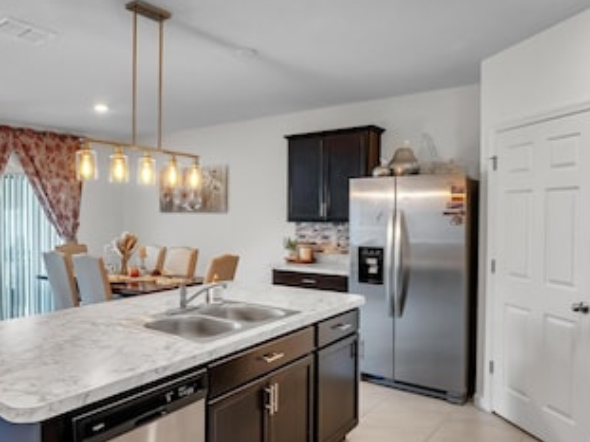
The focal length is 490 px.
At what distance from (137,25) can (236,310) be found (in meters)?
1.72

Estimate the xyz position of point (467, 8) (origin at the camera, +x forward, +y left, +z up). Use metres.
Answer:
(2.83, -0.87, 1.13)

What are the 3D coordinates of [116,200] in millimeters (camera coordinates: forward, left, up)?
(6744, 2644, 304)

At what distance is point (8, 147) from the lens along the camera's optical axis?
5266mm

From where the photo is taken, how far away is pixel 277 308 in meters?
2.61

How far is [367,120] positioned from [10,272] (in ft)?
15.2

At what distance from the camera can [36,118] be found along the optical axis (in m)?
5.11

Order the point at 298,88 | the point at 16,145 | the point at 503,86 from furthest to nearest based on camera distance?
the point at 16,145 > the point at 298,88 > the point at 503,86

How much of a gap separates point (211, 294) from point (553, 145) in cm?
219

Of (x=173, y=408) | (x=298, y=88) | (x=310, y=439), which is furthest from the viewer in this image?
(x=298, y=88)

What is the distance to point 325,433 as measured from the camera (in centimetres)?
271

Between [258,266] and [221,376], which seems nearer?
[221,376]

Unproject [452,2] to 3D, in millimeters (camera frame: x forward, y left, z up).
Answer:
(2742, -771, 1128)

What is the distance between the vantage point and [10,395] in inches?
48.0

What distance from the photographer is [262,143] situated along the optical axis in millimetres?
5634

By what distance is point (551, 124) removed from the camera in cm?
321

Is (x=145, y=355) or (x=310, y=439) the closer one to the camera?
(x=145, y=355)

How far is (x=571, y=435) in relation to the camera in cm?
305

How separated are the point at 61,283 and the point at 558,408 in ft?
12.7

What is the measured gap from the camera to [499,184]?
3.60 m

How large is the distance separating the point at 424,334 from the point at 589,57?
83.0 inches

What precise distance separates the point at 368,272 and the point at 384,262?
170 mm

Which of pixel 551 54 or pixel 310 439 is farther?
pixel 551 54
